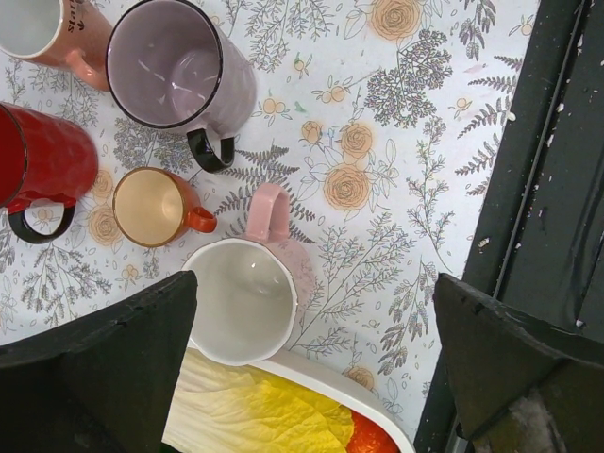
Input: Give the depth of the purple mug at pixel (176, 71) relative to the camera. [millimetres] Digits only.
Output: 367
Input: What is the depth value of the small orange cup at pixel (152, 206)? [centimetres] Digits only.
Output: 33.3
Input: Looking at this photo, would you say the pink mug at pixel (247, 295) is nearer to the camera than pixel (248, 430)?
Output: No.
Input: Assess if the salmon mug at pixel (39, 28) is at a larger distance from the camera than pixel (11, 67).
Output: No.
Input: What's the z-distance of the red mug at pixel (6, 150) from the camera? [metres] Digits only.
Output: 0.381
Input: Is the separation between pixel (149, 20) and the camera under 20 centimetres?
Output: No.
